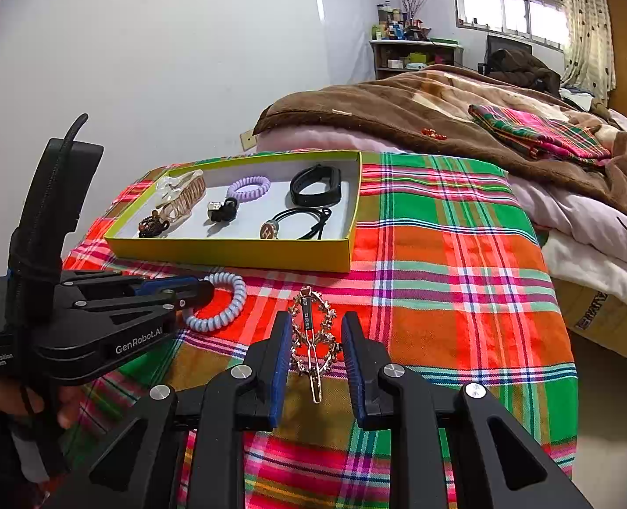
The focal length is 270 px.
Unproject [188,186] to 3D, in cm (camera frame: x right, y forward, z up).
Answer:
(-14.8, 29.0, 8.0)

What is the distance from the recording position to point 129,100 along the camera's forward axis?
69.3 cm

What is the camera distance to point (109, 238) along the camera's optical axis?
24.0cm

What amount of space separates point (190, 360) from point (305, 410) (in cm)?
8.8

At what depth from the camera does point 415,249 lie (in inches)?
8.17

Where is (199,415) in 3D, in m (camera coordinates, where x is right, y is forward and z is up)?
(-0.033, 0.064, -0.047)

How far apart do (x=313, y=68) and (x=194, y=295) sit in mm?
1677

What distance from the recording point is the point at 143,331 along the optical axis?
0.108m

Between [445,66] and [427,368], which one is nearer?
[427,368]

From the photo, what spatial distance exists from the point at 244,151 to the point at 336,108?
0.872 meters

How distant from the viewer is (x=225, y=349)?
16.8 centimetres

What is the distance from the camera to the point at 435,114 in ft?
1.730

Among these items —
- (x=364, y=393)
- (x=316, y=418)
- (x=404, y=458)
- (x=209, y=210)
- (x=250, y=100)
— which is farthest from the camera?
(x=250, y=100)

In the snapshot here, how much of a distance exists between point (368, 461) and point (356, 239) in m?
0.171

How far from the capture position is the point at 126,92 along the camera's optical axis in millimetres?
669

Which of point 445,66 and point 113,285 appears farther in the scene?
point 445,66

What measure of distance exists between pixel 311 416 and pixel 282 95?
150.9 centimetres

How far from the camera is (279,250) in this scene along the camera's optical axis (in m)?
0.198

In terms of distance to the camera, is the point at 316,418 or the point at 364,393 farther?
the point at 316,418

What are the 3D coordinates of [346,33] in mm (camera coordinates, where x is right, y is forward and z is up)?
(236, 1459, 1607)

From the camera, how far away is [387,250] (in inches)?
8.36

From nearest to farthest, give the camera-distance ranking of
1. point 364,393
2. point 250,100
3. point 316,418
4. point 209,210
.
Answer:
point 364,393
point 316,418
point 209,210
point 250,100

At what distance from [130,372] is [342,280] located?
7.16 inches
